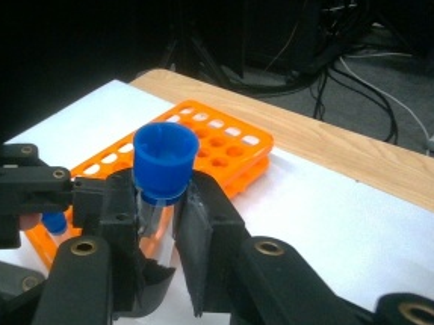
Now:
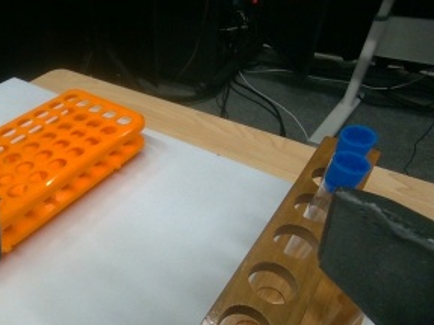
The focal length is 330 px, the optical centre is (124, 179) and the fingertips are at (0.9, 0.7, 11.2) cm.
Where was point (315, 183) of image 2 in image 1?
out of view
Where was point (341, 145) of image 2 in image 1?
out of view
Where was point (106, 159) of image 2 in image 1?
[233, 182]
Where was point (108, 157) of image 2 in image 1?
[235, 181]
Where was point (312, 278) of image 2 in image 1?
out of view
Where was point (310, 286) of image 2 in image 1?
out of view
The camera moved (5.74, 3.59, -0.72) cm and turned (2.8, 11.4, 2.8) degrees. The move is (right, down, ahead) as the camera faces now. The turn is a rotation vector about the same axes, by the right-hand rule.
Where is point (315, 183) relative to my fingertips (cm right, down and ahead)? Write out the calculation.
Match in image 1: out of view, so can't triangulate
Depth ≈ 20.5 cm
Right of the camera = (x - centre x) × depth / focal length = (315 - 124) × 20.5 / 330 = 11.9 cm
Down from the camera = (y - centre y) × depth / focal length = (183 - 179) × 20.5 / 330 = 0.2 cm
From the fingertips = (right, down, depth) - fingertips = (11.9, 0.2, 20.5) - (0.9, 0.7, 11.2) = (11.0, -0.5, 9.3) cm
Would closing now pinch that exact spot? no
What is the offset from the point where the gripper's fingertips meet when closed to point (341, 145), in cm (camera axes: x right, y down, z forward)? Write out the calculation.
Match in image 1: out of view, so can't triangulate
Depth ≈ 17.6 cm
Right of the camera = (x - centre x) × depth / focal length = (341 - 124) × 17.6 / 330 = 11.6 cm
Down from the camera = (y - centre y) × depth / focal length = (145 - 179) × 17.6 / 330 = -1.8 cm
From the fingertips = (right, down, depth) - fingertips = (11.6, -1.8, 17.6) - (0.9, 0.7, 11.2) = (10.7, -2.5, 6.4) cm
Would closing now pinch that exact spot? no
